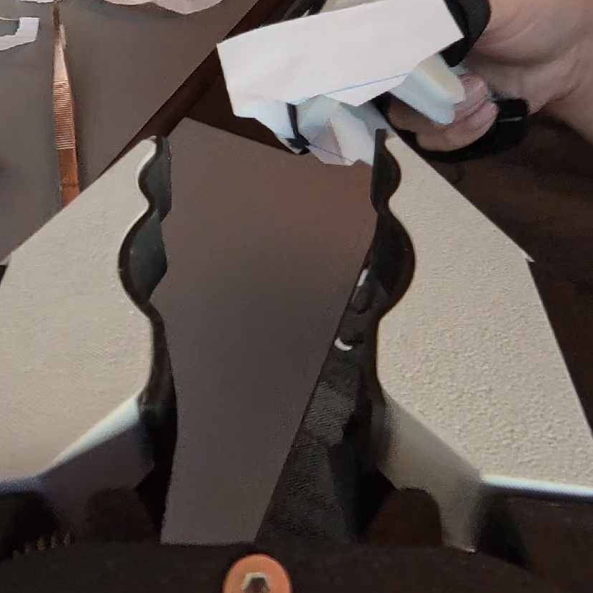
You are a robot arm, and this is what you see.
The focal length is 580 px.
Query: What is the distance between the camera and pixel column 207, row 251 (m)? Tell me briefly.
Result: Measured from the camera, pixel column 207, row 251 is 0.341 m away.
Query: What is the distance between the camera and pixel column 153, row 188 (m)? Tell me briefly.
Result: Measured from the camera, pixel column 153, row 188 is 0.114 m away.
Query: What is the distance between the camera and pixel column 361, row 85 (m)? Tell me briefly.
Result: Measured from the camera, pixel column 361, row 85 is 0.149 m away.
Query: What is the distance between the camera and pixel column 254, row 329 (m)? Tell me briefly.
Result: Measured from the camera, pixel column 254, row 329 is 0.318 m away.
